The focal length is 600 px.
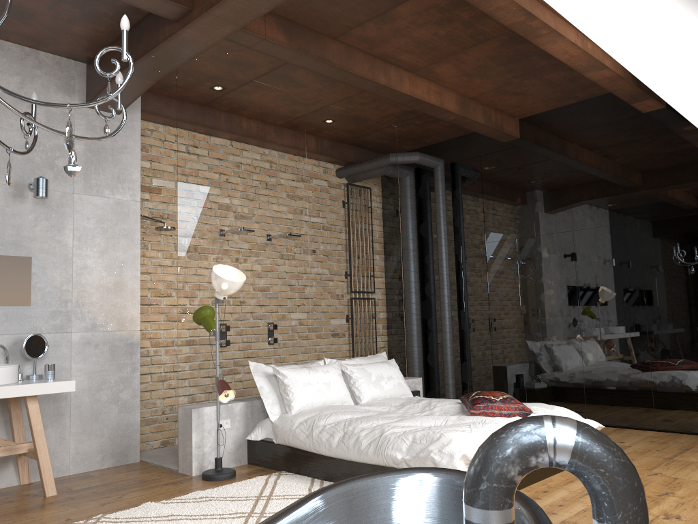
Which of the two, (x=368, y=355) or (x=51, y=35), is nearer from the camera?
(x=51, y=35)

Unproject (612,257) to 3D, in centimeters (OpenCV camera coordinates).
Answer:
(265, -4, 609)

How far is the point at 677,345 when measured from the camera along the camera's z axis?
222 inches

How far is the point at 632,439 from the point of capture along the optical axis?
5334 millimetres

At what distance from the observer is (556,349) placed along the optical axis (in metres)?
6.45

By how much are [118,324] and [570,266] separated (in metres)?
4.51

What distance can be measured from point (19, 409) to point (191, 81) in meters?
2.90

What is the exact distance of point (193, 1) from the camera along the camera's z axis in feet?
12.8

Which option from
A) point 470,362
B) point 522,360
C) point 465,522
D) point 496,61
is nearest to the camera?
point 465,522

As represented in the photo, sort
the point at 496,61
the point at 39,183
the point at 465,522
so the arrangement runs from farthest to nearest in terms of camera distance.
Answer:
the point at 496,61 > the point at 39,183 > the point at 465,522

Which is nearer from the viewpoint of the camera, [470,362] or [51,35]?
[51,35]

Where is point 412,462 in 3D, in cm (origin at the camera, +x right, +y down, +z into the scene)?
(38, 121, 364)

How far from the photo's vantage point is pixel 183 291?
4.85m

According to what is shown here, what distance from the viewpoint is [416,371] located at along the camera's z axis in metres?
7.47

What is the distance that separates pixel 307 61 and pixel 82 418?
3.34 metres

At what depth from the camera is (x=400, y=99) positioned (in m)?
5.58

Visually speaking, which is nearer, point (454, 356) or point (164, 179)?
point (164, 179)

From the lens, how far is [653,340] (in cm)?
578

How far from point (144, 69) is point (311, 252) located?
2217 mm

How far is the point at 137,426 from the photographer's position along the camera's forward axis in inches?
202

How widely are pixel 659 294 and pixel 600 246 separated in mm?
740

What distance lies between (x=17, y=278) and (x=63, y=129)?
4.14 feet

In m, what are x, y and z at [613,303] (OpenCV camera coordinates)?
(2.65, 0.42, 6.06)
